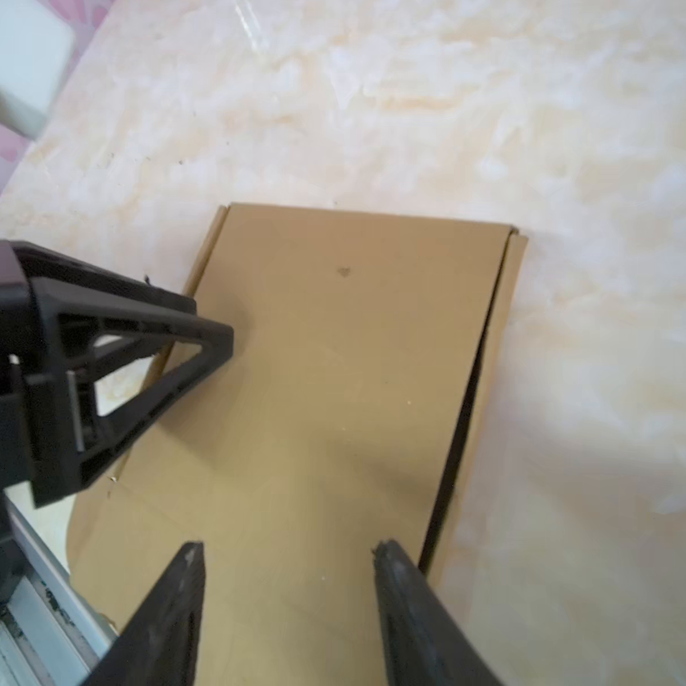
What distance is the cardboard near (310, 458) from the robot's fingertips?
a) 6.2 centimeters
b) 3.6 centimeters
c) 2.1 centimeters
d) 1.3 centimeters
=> a)
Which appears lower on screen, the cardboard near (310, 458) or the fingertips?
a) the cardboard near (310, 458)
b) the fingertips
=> b)
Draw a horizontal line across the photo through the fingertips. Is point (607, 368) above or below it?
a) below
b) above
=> b)
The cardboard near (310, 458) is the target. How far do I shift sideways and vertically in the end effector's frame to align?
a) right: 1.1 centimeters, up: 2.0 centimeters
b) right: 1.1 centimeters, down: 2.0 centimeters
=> b)
